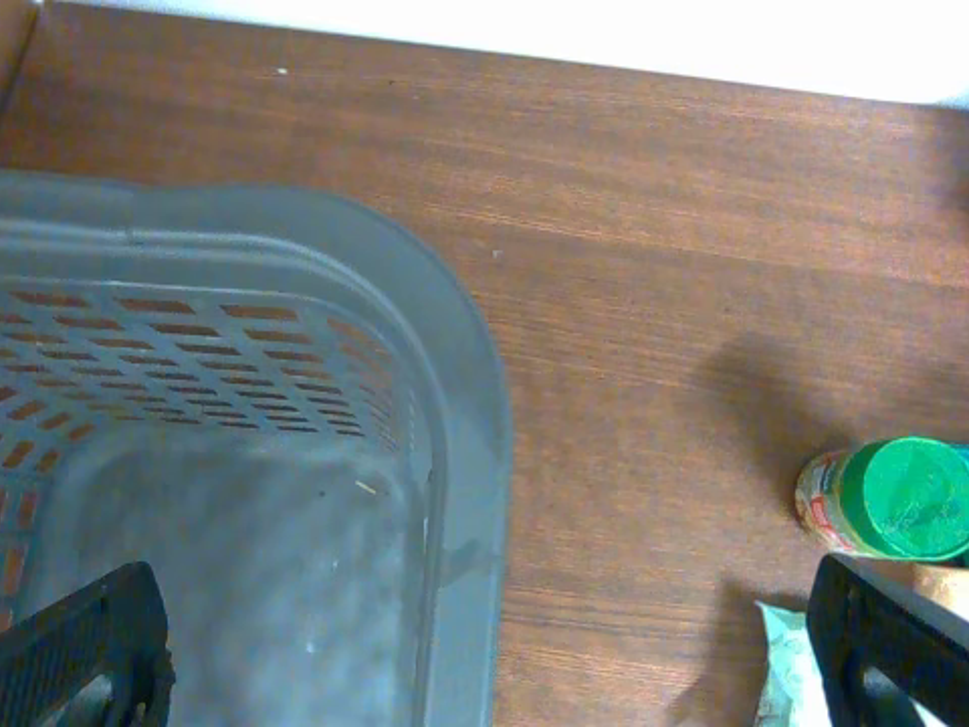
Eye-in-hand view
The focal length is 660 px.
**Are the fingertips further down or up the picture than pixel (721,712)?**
Up

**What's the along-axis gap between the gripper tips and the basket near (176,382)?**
8.0 inches

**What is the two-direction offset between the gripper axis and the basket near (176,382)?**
Left: 5.9 inches / down: 2.8 inches

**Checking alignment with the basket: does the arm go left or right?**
Left

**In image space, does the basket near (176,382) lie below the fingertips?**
No

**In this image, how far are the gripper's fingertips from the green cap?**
13.7 inches

